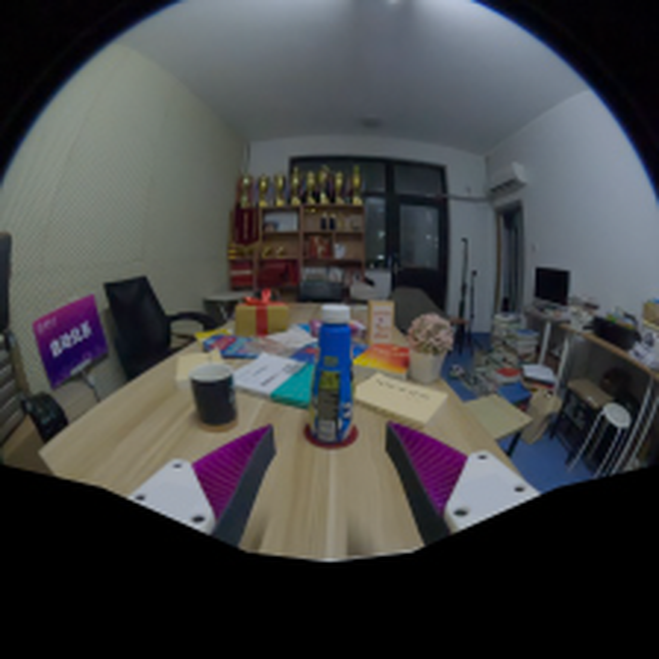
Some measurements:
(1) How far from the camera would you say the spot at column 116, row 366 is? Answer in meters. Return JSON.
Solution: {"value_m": 1.410}
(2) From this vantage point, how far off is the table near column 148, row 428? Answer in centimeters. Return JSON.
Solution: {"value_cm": 36.0}
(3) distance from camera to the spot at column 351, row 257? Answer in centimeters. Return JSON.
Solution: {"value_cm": 332.9}
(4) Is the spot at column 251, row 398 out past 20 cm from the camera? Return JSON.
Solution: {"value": true}
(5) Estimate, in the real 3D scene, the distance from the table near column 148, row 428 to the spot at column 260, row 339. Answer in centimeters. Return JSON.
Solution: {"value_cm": 53.4}
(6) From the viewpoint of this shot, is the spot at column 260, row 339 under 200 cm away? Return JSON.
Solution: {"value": true}
